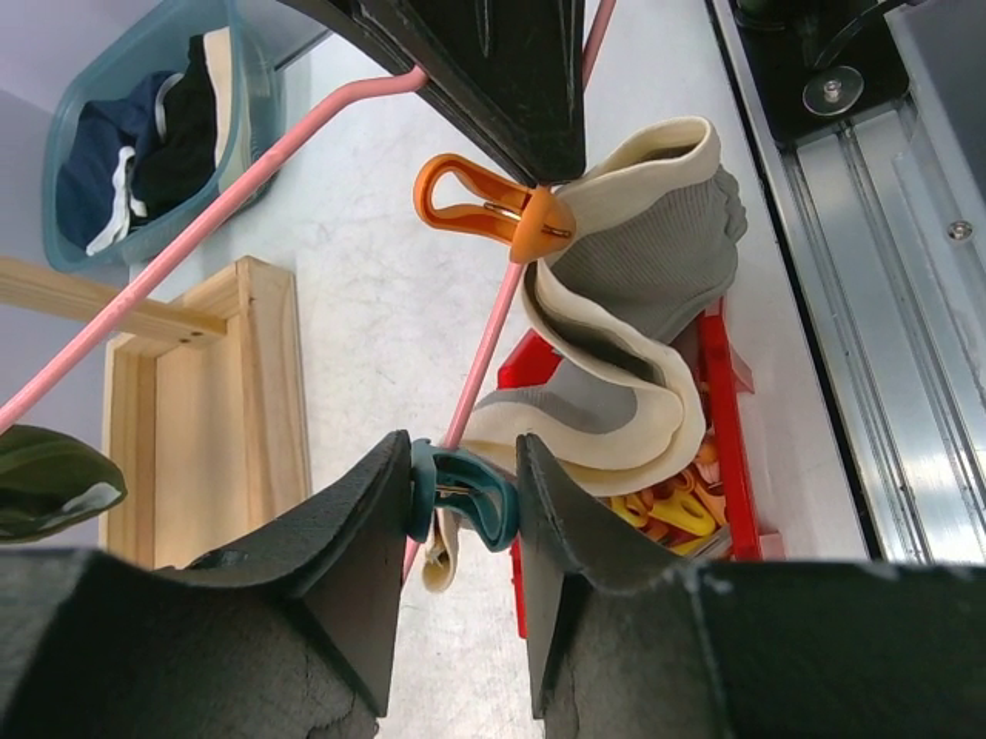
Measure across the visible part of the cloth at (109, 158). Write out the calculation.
Real size ≈ 18.5 cm
Endpoints: (84, 248), (128, 94)
Size in pixels = sqrt((128 - 84)^2 + (248 - 94)^2) = 160 px
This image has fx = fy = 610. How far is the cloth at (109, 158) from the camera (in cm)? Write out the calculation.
Distance from the camera = focal length * real size / size in pixels = 610 * 18.5 / 160 = 70.5 cm
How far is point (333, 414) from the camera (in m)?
0.51
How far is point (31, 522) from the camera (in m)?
0.41
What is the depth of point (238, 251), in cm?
62.8
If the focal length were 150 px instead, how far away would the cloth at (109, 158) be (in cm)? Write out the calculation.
Distance from the camera = focal length * real size / size in pixels = 150 * 18.5 / 160 = 17.3 cm
